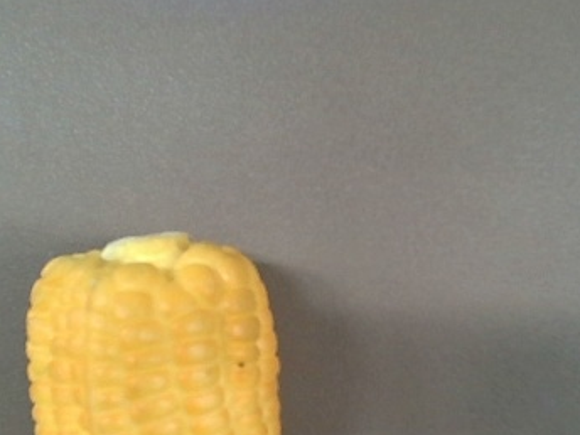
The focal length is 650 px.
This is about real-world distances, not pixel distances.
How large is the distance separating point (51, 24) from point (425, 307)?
111 millimetres

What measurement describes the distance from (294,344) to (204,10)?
81 millimetres

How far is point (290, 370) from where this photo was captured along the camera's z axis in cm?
15.5

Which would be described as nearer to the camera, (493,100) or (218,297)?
(218,297)

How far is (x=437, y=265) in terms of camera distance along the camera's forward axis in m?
0.15

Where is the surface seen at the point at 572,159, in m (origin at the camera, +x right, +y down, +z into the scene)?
(0.066, -0.013, 0.153)

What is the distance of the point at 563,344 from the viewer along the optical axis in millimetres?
153

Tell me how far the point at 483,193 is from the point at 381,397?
5.4 centimetres

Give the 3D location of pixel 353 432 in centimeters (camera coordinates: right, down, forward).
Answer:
(1.5, 5.3, 15.5)

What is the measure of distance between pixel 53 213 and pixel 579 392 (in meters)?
0.13

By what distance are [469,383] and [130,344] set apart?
0.274ft

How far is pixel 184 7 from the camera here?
0.517ft

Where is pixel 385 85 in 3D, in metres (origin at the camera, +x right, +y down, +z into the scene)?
(0.022, -0.030, 0.155)

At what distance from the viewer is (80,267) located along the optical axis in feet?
0.40

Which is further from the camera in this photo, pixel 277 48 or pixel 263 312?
pixel 277 48

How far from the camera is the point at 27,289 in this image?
159 millimetres

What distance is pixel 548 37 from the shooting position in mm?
154

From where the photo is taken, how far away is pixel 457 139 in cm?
15.4

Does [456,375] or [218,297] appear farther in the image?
[456,375]

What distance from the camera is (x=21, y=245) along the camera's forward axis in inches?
6.25

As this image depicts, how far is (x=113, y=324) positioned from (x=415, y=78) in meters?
0.09
